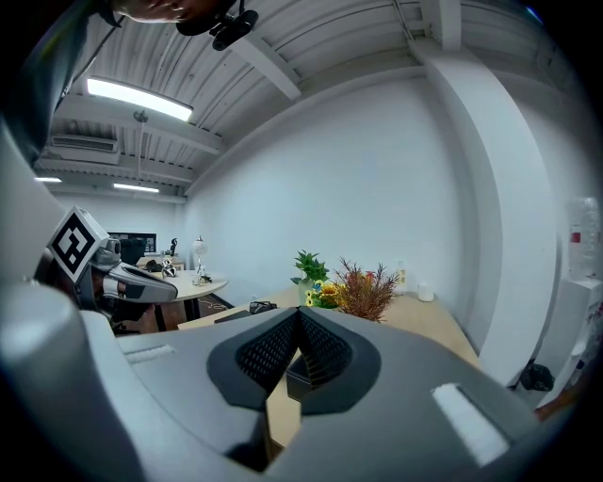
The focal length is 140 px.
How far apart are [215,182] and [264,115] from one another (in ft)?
4.806

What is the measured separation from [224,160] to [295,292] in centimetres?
244.9

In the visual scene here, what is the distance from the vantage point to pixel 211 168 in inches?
91.51

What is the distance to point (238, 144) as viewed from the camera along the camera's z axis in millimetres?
1802

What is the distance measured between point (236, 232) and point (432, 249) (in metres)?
2.065

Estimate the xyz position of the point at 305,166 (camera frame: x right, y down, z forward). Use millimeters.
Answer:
(46, -682, 1244)

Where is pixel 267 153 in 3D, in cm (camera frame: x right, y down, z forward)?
(-40.4, -102.1, 153.2)

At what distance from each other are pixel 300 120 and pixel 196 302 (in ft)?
7.244

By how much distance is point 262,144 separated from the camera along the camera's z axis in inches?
62.26

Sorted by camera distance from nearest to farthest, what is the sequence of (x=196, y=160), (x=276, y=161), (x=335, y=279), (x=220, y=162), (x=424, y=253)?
1. (x=424, y=253)
2. (x=335, y=279)
3. (x=276, y=161)
4. (x=220, y=162)
5. (x=196, y=160)

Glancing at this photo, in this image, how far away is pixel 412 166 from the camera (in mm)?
770

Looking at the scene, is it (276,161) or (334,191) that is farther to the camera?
(276,161)

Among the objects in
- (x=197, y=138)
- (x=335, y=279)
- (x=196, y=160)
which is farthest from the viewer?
(x=196, y=160)

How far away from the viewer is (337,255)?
1085mm

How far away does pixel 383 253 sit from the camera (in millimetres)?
896

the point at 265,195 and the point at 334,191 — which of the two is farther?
the point at 265,195

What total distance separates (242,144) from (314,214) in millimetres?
1680

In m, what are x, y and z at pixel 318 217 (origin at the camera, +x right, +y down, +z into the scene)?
(0.152, -0.175, 1.176)

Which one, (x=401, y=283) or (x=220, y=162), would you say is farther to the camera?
(x=220, y=162)

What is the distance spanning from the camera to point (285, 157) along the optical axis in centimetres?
138.0

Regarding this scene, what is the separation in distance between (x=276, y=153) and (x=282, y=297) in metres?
1.463

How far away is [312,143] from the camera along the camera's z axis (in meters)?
1.201

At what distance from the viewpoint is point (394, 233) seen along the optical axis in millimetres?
857
